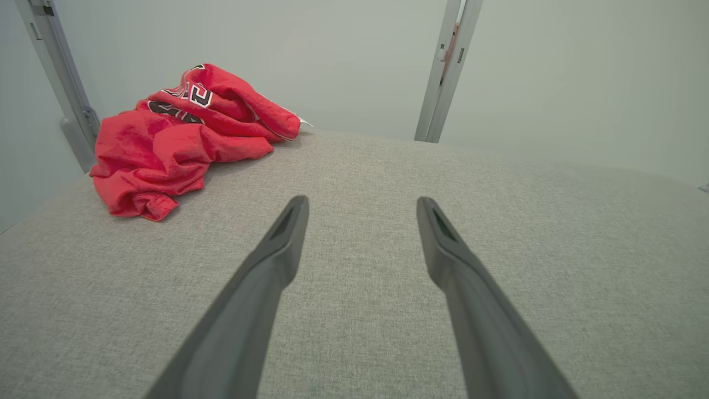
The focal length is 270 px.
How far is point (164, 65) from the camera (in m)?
0.707
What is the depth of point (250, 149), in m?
0.332
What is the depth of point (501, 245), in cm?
26.8
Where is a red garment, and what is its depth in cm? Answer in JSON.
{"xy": [161, 151], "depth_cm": 25.5}
